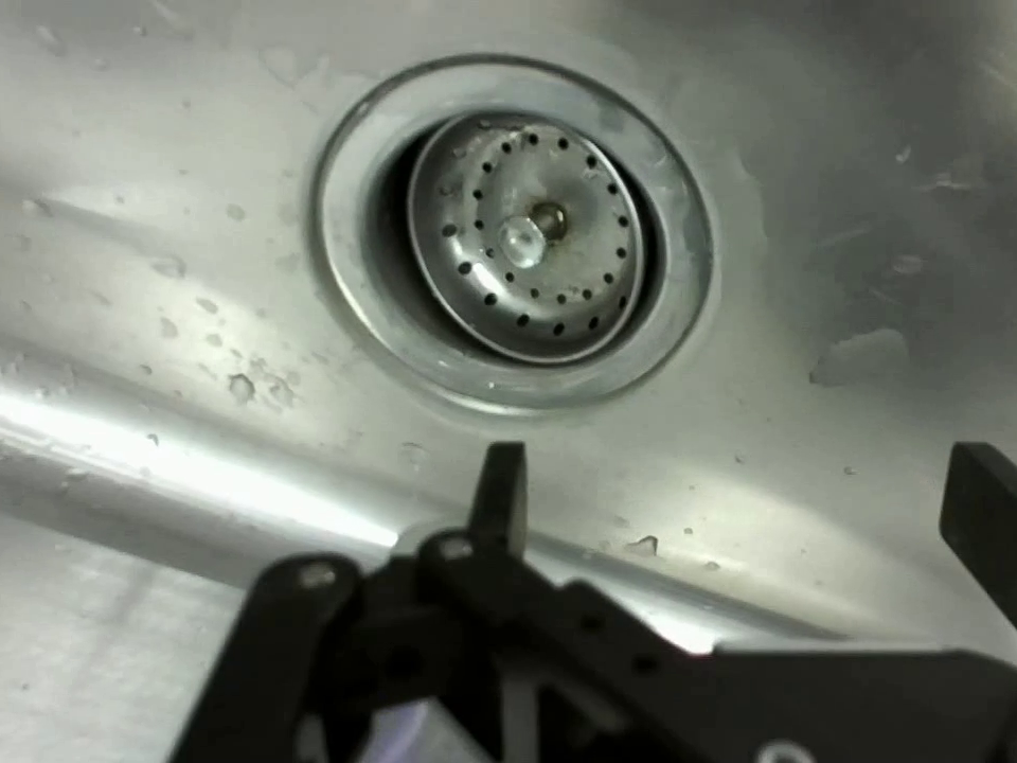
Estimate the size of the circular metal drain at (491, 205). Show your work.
Actual span ≈ 11.5 cm
Edges: (403, 71), (618, 397)
Apparent span = √((618 - 403)² + (397 - 71)²) = 391 px
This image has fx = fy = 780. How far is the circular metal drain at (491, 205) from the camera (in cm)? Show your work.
Depth = focal length · actual span / apparent span = 780 · 11.5 / 391 = 22.9 cm
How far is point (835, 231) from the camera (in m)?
0.21
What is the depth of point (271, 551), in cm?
26.1
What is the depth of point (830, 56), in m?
0.18
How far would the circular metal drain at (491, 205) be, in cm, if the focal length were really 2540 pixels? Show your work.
Depth = focal length · actual span / apparent span = 2540 · 11.5 / 391 = 74.7 cm
